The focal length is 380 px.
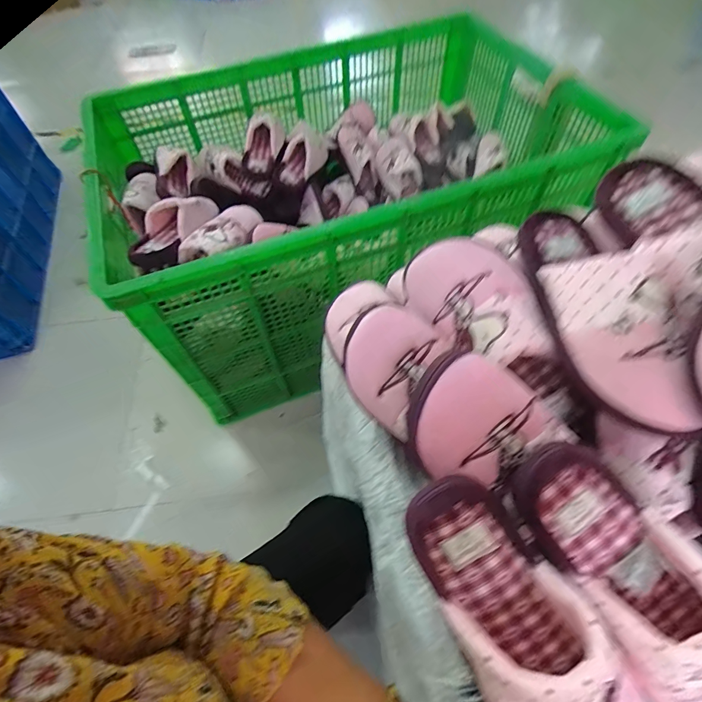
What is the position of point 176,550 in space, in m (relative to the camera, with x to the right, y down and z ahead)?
(-0.138, 0.158, 0.295)

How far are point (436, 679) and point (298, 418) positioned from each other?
70.5cm

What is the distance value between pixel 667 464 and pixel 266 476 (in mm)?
796

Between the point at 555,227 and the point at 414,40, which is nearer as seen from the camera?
the point at 555,227

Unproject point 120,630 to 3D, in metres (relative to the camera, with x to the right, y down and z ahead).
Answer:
(-0.141, 0.171, 0.227)

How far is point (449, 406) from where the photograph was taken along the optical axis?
0.958 feet

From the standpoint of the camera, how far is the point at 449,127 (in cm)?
109.2

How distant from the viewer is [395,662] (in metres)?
0.381

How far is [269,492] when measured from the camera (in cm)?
91.1

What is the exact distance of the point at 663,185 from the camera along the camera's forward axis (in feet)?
1.234

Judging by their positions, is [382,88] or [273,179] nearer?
[273,179]

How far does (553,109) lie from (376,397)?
0.905 m

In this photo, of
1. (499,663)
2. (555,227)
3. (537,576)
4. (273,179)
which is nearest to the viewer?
(499,663)

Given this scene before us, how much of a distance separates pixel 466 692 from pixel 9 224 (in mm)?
1521

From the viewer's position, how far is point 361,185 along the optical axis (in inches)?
41.92

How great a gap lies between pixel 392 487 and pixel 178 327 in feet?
1.581

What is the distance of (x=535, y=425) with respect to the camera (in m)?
0.294

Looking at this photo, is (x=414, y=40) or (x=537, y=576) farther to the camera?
(x=414, y=40)

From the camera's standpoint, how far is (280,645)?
28.9cm

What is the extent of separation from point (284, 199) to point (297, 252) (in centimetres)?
41.3

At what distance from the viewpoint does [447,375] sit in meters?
0.290

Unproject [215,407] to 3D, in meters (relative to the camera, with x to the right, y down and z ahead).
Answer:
(-0.332, 0.139, 0.925)

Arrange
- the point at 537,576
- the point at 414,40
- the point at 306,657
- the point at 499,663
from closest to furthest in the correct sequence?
1. the point at 499,663
2. the point at 537,576
3. the point at 306,657
4. the point at 414,40
